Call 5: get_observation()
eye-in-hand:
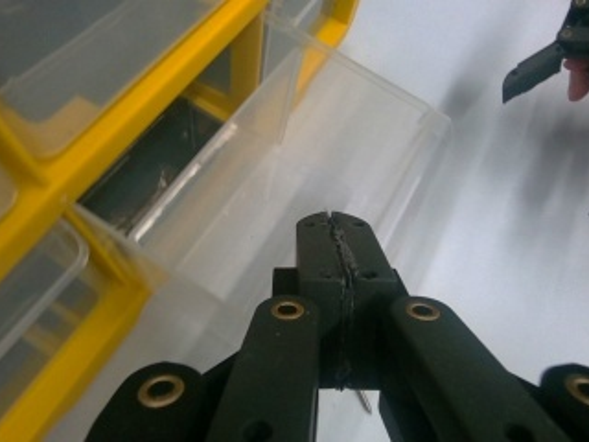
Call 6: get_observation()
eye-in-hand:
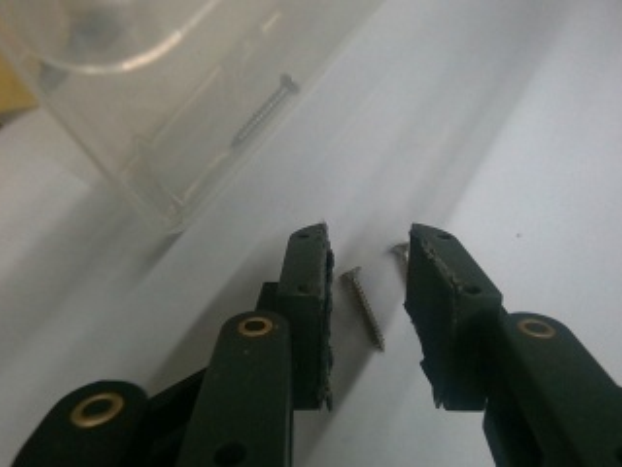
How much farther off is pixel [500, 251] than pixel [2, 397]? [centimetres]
2.2 centimeters.
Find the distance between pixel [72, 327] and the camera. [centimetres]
11.9 centimeters.
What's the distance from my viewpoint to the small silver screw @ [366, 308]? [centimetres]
12.4 centimeters.
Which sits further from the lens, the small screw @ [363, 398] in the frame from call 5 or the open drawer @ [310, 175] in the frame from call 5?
The open drawer.
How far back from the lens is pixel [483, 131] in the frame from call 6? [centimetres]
15.0 centimeters.
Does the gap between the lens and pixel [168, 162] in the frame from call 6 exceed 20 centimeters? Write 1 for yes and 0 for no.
0
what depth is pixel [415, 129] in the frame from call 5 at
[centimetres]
18.6 centimeters.
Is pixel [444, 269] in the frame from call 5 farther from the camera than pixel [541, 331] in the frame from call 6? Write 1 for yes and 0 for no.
1
